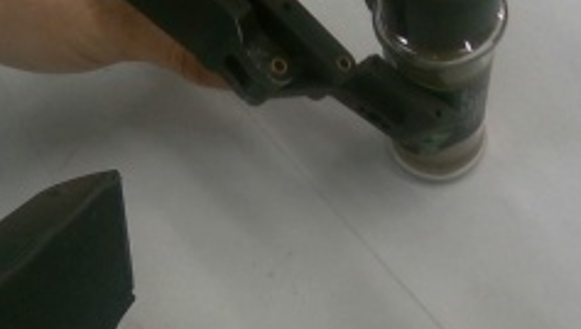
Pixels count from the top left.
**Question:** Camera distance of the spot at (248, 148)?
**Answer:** approximately 24.7 cm

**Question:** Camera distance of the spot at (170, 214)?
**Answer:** approximately 23.6 cm

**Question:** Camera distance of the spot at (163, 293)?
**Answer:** approximately 21.8 cm

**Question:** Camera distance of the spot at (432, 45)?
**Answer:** approximately 15.2 cm

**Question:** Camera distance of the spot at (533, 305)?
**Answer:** approximately 18.4 cm

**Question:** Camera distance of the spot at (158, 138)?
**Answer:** approximately 26.0 cm

